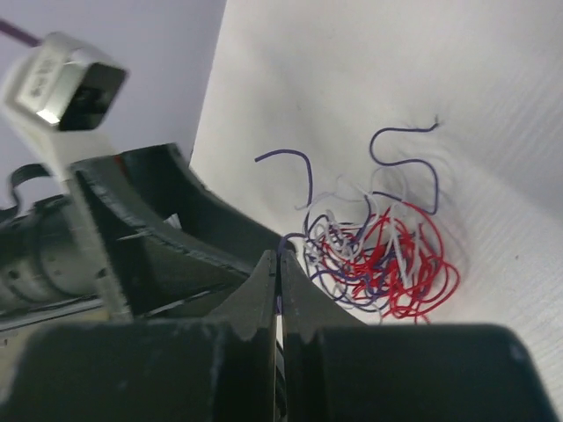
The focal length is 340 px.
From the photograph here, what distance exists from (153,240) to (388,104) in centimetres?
17.2

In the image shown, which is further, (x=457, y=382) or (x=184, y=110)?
(x=184, y=110)

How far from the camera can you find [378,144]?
23.9cm

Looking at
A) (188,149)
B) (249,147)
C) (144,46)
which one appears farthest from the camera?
(188,149)

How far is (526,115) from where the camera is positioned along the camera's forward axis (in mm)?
168

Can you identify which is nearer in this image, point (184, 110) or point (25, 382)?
point (25, 382)

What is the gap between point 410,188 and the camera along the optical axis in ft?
0.732

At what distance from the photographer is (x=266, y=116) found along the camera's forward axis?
1.113 feet

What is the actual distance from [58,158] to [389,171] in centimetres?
19.1

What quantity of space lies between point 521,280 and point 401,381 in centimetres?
18.9

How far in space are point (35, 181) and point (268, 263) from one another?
0.489 metres

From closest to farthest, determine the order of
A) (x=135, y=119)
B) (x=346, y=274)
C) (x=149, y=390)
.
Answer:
(x=149, y=390) < (x=346, y=274) < (x=135, y=119)

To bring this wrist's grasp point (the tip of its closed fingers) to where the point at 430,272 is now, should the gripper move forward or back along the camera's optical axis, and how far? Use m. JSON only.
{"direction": "forward", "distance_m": 0.064}

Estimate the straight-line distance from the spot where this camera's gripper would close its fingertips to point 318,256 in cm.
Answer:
14.5

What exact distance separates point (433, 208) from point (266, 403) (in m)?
0.180

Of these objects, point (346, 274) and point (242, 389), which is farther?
point (346, 274)

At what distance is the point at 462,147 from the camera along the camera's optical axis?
194 millimetres

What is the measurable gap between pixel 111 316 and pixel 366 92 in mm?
210

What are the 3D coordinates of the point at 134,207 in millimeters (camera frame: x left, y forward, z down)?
(66, 151, -3)

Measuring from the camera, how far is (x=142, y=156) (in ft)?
0.711

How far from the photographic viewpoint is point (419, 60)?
0.683 feet

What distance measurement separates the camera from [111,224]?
149mm

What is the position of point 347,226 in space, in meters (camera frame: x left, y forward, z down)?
(-0.050, 0.269, 0.009)

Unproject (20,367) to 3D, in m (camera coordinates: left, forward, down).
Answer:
(0.024, 0.031, 0.014)

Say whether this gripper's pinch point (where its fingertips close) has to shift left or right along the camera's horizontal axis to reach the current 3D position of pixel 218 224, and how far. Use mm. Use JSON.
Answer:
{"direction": "left", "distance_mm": 39}

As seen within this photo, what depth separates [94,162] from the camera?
0.486 ft

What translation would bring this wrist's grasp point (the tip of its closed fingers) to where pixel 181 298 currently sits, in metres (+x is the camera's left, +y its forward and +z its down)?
(0.048, 0.019, 0.023)
